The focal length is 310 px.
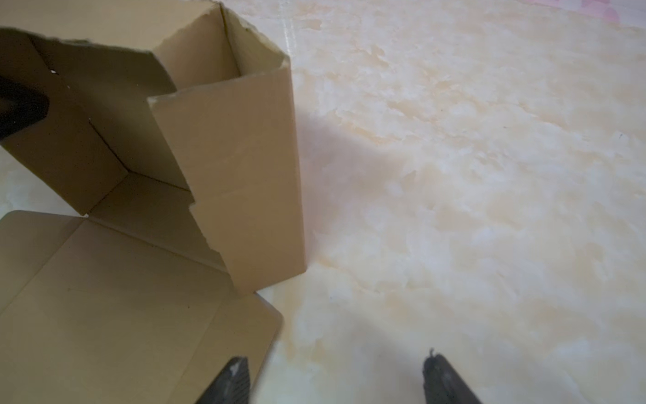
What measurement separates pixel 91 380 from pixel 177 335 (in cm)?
5.4

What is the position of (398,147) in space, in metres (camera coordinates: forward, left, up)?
(0.291, -0.073, 0.049)

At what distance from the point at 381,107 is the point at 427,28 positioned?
169mm

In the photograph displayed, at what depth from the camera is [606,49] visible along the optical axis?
352mm

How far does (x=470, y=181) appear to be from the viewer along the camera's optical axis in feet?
0.859

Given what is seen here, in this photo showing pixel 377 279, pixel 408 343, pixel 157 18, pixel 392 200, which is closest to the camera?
pixel 157 18

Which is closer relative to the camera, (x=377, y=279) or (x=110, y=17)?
(x=110, y=17)

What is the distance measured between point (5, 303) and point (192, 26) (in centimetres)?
24.2

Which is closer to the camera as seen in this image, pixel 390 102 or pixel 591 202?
pixel 591 202

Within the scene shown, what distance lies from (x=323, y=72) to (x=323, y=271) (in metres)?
0.238

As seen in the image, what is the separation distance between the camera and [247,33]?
14.3cm

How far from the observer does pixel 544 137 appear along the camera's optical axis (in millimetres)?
283

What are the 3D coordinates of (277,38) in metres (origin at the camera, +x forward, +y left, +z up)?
(0.421, 0.061, 0.209)

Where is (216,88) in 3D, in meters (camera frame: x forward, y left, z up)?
(0.116, 0.039, 0.040)

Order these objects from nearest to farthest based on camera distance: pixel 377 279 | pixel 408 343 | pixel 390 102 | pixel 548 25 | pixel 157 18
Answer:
pixel 157 18, pixel 408 343, pixel 377 279, pixel 390 102, pixel 548 25

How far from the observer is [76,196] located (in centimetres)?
26.0

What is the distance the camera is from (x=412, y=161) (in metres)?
0.279

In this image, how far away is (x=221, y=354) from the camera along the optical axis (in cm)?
20.2

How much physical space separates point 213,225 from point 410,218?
152 millimetres

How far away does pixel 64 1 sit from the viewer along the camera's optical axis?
15.1 cm

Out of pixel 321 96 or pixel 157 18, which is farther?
pixel 321 96

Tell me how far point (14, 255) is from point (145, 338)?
143 mm

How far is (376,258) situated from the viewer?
229 mm
